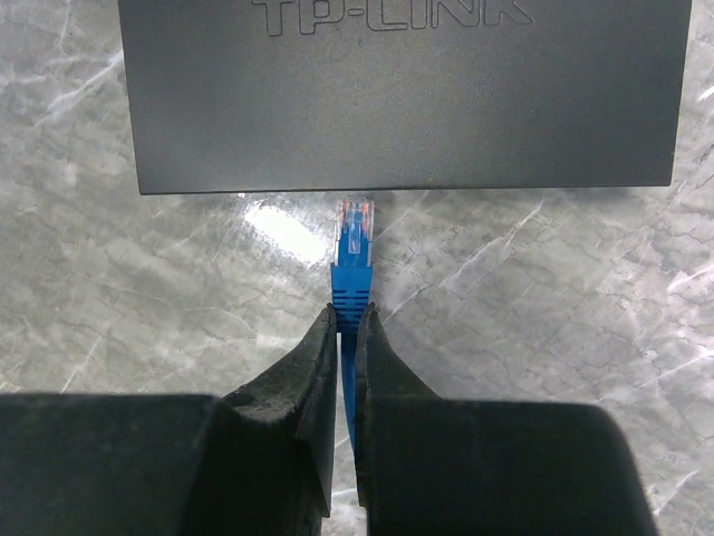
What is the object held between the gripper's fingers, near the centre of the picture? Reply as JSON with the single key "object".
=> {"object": "blue network cable"}
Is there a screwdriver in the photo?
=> No, there isn't.
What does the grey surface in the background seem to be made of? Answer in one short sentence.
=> It seems to be made of polished marble or a marble-look material.
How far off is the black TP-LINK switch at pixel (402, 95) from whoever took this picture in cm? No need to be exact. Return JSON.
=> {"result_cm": 13}
